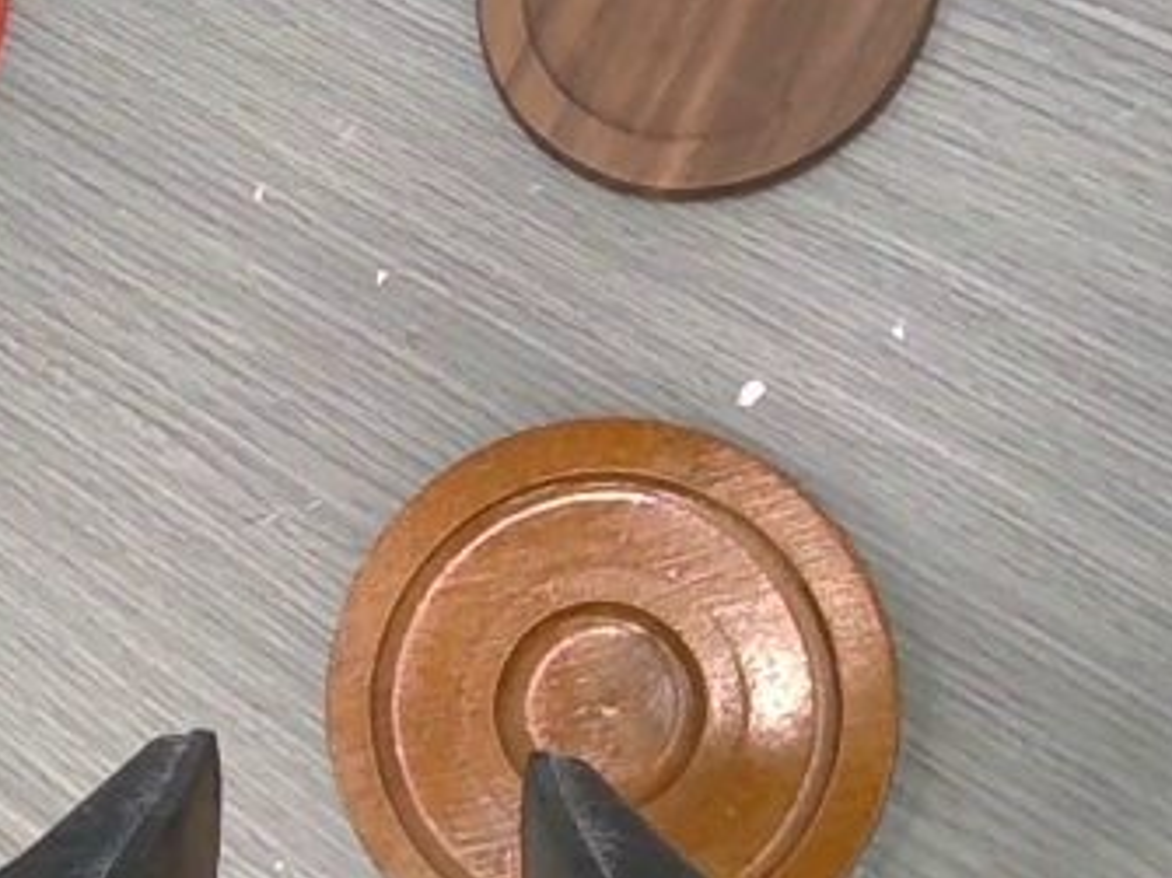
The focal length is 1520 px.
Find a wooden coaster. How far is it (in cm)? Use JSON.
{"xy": [610, 603], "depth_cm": 29.1}
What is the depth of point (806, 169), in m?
0.291
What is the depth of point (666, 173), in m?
0.294
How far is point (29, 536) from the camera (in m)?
0.340
